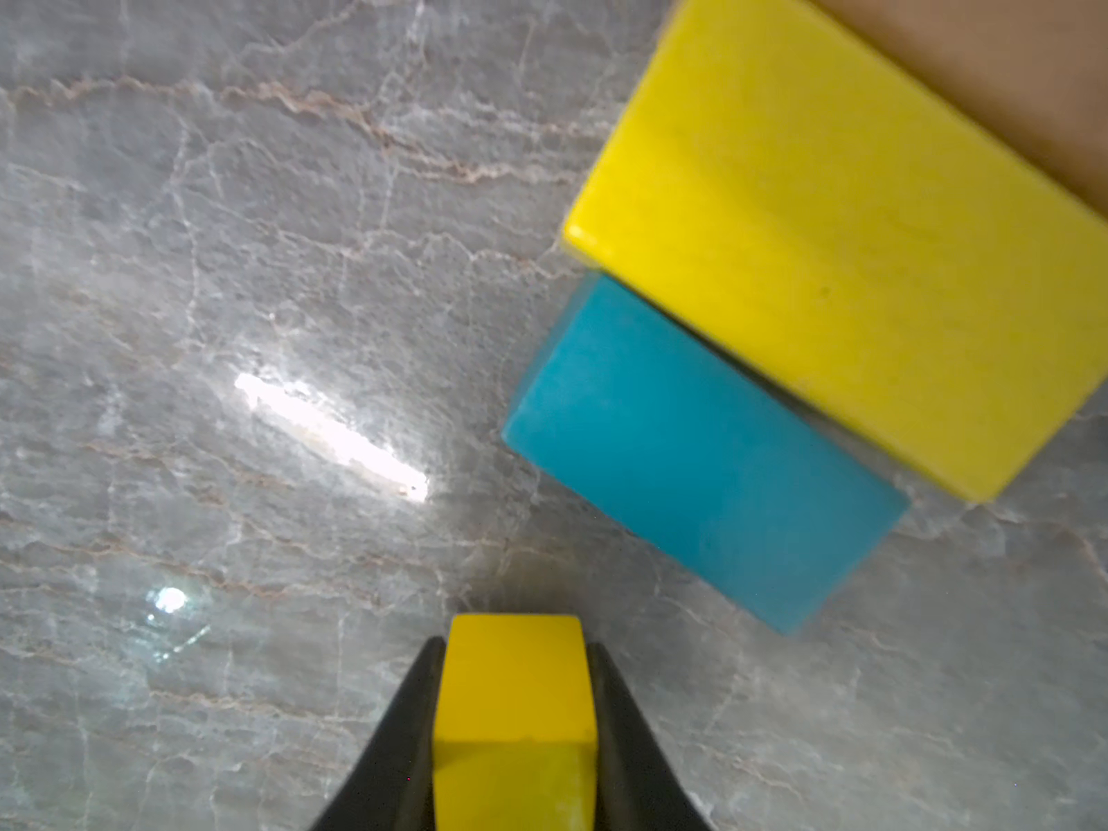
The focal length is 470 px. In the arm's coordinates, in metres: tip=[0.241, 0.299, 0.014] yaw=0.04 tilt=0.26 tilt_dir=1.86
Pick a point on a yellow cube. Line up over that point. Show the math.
Yellow cube: at (516, 690)
Going straight down, the gripper lands at: (511, 670)
Error right in the image ≈ 0.002 m
Error up in the image ≈ 0.008 m (as if seen from straight overhead; perspective puts the point's pixel below the landing spot)
Image right, in the arm's axes = (cos(yaw), sin(yaw)) = (cos(0.04), sin(0.04)) = (0.999, 0.040)
Image up, in the arm's axes = (-sin(yaw), cos(yaw)) = (-0.040, 0.999)
Move = error right * image right + error up * image up = 0.002 * (0.999, 0.040) + 0.008 * (-0.040, 0.999) = (0.002, 0.008) m
Target = tip + move = (0.241, 0.299) + (0.002, 0.008) = (0.243, 0.307) m
Length of the move = sqrt(0.002^2 + 0.008^2) = 0.008 m
Lined up to begin with (within 0.02 m)? 0.008 < 0.02, so yes
